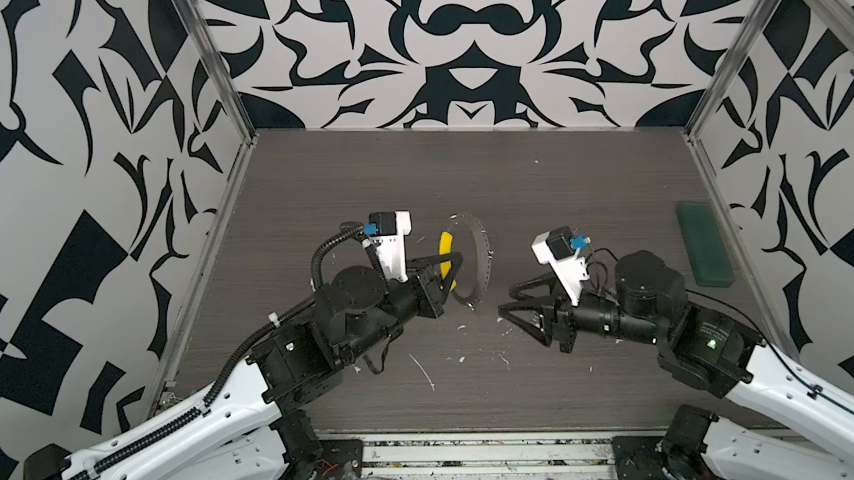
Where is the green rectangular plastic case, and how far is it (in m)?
(701, 228), 1.034 m
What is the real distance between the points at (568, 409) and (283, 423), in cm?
46.6
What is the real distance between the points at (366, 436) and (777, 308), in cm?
85.3
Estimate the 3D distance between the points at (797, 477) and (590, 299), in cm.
31.2
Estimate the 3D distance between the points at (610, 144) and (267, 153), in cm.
90.4
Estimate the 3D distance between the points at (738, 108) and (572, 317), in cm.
80.5
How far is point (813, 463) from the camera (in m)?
0.546
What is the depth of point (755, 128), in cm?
104.2
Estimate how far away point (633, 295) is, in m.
0.516
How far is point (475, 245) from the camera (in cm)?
68.8
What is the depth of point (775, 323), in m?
0.961
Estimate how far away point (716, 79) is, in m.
1.136
